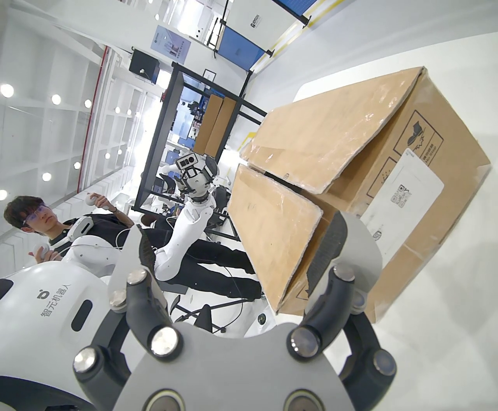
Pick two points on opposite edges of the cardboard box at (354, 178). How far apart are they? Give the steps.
Physical span ≈ 27.0 cm
Endpoints: (317, 95), (404, 287)
Span in pixels = √((404 - 317)² + (287 - 95)²) = 211 px
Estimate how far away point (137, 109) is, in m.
5.027
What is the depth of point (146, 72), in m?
3.358
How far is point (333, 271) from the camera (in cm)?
7.6
